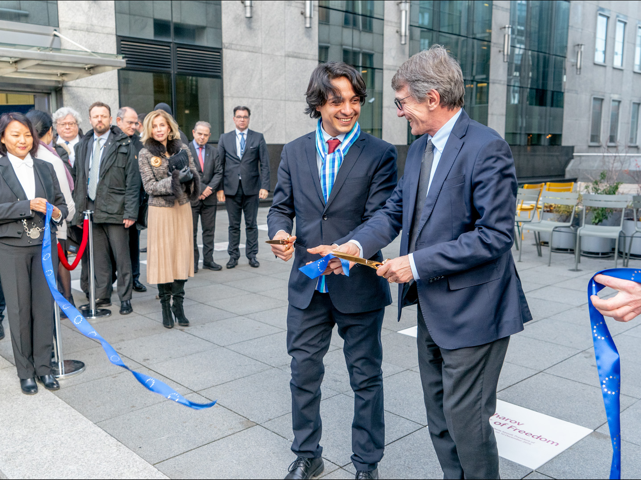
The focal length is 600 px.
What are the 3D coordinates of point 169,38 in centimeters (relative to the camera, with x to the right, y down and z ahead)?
(-378, -504, 1515)

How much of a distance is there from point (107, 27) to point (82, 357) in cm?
1089

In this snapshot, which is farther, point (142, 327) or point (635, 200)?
point (635, 200)

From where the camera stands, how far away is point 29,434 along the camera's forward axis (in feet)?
12.1

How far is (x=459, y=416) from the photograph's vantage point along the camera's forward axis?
8.00 ft

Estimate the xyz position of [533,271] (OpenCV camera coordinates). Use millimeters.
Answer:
(3115, 456, 8828)

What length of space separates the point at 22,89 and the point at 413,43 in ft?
44.7

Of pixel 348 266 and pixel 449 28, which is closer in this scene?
pixel 348 266

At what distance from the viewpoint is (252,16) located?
16.4m

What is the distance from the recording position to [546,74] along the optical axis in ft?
92.2

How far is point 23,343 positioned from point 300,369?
2.49 meters

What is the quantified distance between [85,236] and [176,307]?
1127 mm

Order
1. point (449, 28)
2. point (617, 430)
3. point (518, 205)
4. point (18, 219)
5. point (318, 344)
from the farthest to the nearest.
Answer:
point (449, 28) > point (518, 205) > point (18, 219) > point (318, 344) > point (617, 430)

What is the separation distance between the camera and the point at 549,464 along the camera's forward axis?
3229 mm

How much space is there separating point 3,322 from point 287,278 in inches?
135

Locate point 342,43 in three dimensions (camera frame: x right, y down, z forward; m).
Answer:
(0.69, -6.23, 19.10)

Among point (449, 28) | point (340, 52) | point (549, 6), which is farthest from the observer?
point (549, 6)

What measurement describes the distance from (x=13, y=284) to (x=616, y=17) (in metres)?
35.1

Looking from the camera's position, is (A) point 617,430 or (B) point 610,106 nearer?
(A) point 617,430

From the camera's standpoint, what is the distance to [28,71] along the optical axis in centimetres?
1172

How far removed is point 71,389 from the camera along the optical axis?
4424mm

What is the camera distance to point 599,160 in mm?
28491

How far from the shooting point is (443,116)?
8.05 feet
